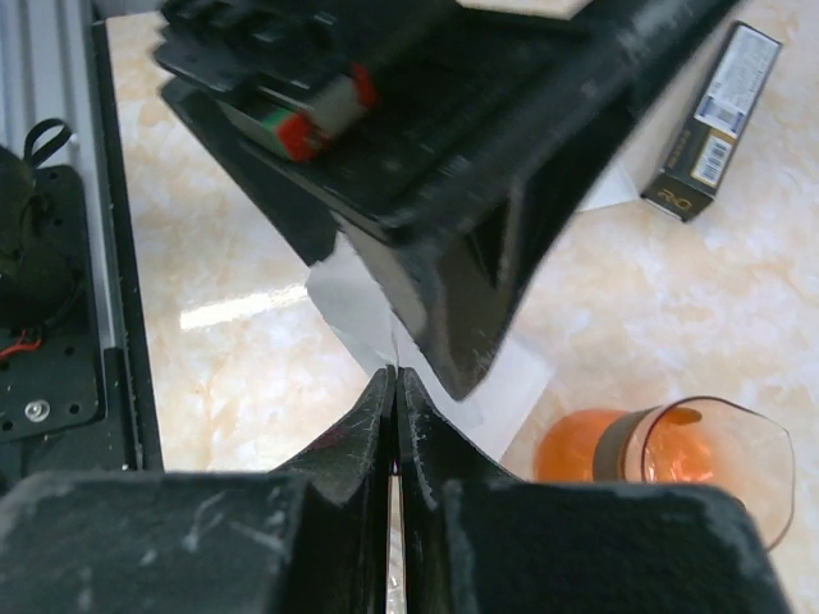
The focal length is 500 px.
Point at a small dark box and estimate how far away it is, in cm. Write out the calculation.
Location: (683, 188)
Opposite edges: (691, 110), (741, 136)
Size in pixels = √((741 − 691)² + (136 − 110)²) = 56 px
Physical size ≈ 4.4 cm
Depth = focal length × physical size ÷ size in pixels = 500 × 4.4 ÷ 56 = 39.3 cm
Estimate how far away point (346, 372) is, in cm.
35.5
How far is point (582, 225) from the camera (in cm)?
40.5
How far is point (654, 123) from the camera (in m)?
0.442
